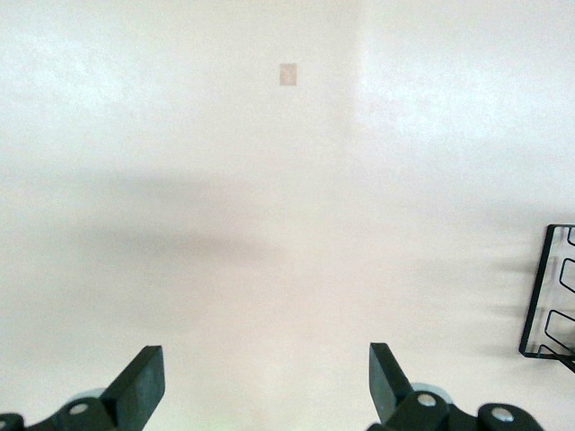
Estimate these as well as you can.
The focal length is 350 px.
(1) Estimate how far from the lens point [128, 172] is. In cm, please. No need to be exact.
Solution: 53 cm.
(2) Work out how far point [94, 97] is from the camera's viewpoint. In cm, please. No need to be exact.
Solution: 50 cm.
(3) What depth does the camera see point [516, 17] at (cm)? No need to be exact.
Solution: 47 cm.
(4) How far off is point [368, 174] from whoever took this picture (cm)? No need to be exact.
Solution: 52 cm.
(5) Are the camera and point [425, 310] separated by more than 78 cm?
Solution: No.
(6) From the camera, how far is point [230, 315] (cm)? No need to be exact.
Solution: 58 cm.
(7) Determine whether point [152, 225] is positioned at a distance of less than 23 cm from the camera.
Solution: No.
